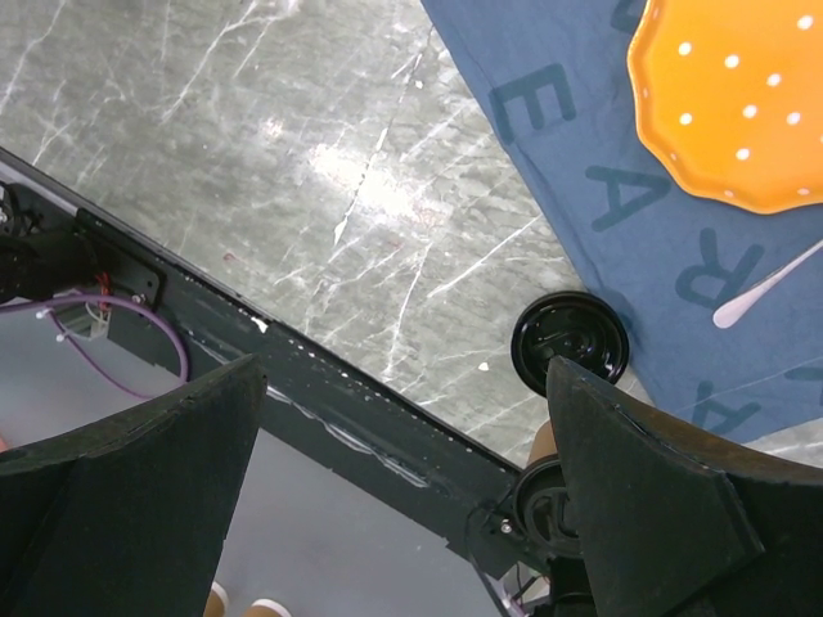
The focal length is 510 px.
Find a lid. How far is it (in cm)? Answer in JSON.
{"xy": [570, 324], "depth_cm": 40.0}
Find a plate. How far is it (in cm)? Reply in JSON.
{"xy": [727, 84], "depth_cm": 33.3}
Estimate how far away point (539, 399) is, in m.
0.456
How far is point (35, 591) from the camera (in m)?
0.066
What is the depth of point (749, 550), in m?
0.058
